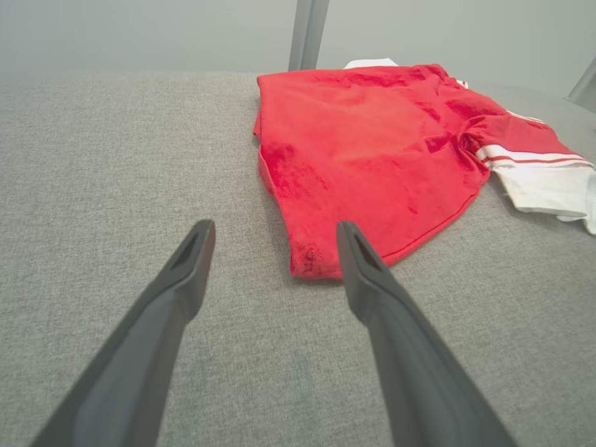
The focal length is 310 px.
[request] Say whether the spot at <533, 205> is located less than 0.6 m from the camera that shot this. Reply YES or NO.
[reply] YES
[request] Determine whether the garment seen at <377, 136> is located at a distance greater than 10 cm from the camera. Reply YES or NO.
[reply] YES
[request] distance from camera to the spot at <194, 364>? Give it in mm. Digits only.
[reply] 140
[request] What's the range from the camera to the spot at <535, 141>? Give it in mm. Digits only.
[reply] 308
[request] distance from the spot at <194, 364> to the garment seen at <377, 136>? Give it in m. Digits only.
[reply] 0.237
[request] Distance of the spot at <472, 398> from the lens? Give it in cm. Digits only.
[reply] 5.9
